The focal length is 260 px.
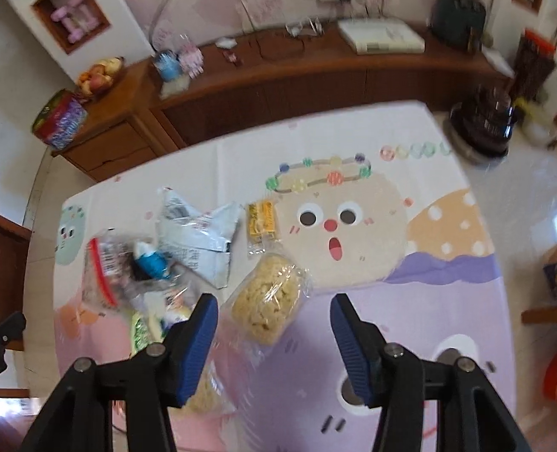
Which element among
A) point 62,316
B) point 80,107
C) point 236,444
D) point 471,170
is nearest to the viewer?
point 236,444

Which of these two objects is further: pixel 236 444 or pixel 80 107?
pixel 80 107

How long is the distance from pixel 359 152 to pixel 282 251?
0.159 metres

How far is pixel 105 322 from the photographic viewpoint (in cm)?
28.5

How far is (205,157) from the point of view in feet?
1.142

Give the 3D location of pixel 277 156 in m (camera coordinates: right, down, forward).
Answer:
(-0.002, -0.090, 0.327)

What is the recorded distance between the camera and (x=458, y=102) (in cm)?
97.5

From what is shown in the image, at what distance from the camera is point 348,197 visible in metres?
0.292

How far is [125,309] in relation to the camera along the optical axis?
0.843ft

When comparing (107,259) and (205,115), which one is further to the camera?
(205,115)

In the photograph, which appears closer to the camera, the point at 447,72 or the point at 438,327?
the point at 438,327

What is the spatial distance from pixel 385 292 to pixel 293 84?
2.959ft

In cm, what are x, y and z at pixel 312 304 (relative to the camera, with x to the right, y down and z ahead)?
(3.5, 8.0, 25.7)

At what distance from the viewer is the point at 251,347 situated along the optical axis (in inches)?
9.85

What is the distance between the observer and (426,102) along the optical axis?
100.4 cm

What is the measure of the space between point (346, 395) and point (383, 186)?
23.7cm

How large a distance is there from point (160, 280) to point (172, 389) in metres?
0.197

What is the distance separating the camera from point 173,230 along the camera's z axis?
9.52 inches

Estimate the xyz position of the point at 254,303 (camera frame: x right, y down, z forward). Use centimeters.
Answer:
(-2.2, 7.3, 23.6)

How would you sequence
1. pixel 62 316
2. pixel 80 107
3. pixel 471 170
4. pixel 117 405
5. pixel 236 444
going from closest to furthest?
pixel 236 444 → pixel 117 405 → pixel 62 316 → pixel 80 107 → pixel 471 170

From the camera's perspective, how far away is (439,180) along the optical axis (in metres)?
0.280

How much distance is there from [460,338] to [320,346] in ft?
0.519

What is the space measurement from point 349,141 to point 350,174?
0.172 feet
